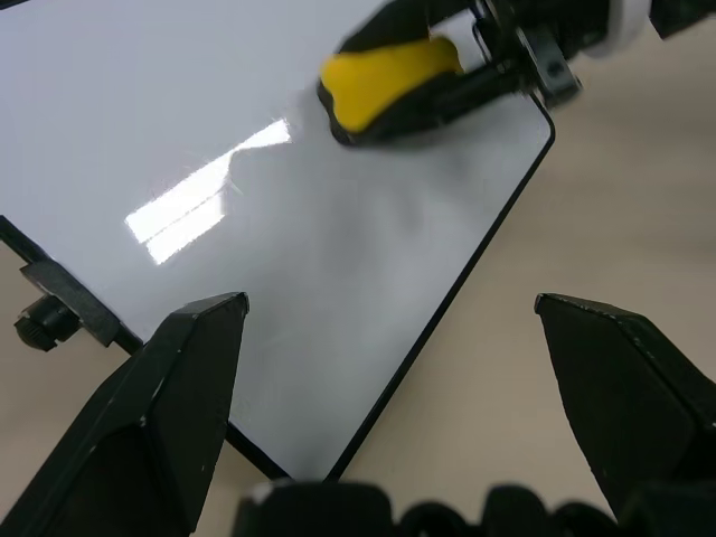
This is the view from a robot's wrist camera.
The camera sees point 629,427 at a depth of 7.0 cm.
Along the camera's viewing axis, point 408,16 is 17.9 cm out.
The depth of point 106,335 is 11.5 cm.
The depth at point 637,379 is 6.9 cm.
When point 596,382 and point 415,310 are compared by camera distance, the farther is point 415,310.
The range from the camera to point 470,208 is 21.1 cm.
